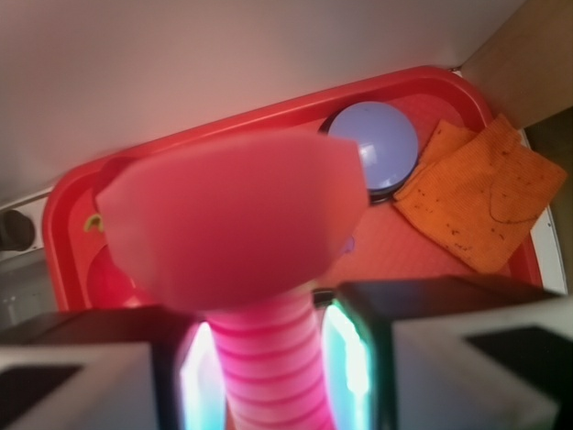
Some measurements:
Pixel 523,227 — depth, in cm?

23.4

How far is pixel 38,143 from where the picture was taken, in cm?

20.5

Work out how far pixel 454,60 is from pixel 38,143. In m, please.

0.343

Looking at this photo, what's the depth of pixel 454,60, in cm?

25.6

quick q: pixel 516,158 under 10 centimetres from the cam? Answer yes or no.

No.

